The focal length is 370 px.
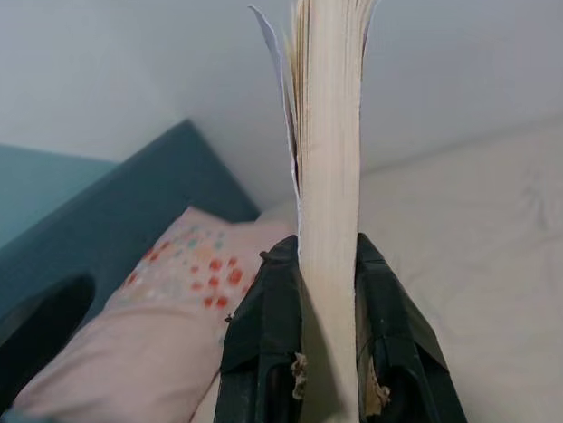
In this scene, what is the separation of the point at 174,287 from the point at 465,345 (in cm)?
61.3

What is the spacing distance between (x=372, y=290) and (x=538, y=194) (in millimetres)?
709

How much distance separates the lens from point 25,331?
15.9 centimetres

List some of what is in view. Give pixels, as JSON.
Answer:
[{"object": "teal headboard", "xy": [110, 218]}]

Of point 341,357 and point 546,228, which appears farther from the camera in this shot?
point 546,228

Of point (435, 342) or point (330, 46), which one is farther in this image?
point (330, 46)

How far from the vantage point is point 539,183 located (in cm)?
65.6

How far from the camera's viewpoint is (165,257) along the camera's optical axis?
36.68 inches

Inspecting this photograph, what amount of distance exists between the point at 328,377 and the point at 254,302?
0.025 meters

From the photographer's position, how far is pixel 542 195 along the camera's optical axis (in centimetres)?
62.5

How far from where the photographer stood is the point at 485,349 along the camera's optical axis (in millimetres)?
476

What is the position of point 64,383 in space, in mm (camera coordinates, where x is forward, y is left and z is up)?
(731, 430, -341)

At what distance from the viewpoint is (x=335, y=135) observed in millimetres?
99

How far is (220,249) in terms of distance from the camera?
3.072 ft

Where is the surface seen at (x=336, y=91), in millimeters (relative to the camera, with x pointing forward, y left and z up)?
(103, -15, 34)

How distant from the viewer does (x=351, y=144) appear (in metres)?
0.098

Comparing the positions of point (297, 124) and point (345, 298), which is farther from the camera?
point (297, 124)

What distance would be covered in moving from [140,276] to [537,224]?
839 mm
